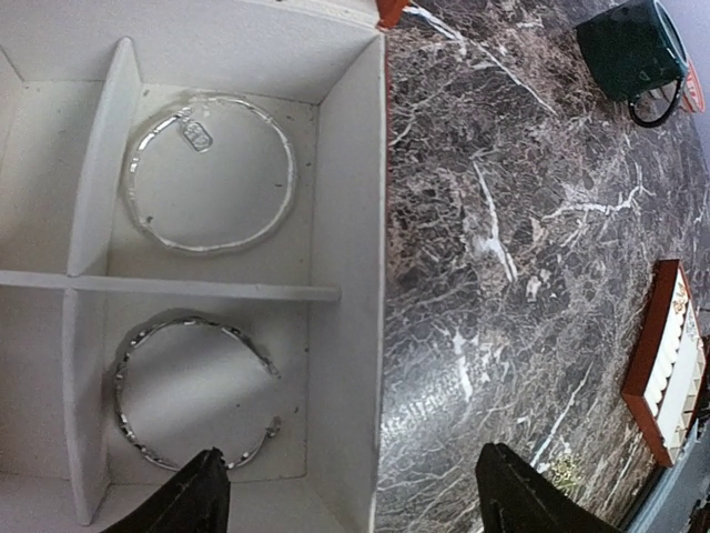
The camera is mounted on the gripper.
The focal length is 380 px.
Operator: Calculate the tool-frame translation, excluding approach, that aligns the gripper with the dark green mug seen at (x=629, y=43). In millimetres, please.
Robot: Right by 240 millimetres, then up by 172 millimetres.
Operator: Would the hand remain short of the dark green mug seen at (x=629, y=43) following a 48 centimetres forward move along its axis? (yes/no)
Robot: No.
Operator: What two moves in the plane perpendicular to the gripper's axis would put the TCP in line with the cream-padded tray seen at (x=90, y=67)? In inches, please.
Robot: Left by 3.9 inches, then up by 4.4 inches.
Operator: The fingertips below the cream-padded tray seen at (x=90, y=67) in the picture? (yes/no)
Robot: Yes.
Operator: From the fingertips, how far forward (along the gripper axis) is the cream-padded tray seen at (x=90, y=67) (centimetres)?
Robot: Roughly 6.6 centimetres.
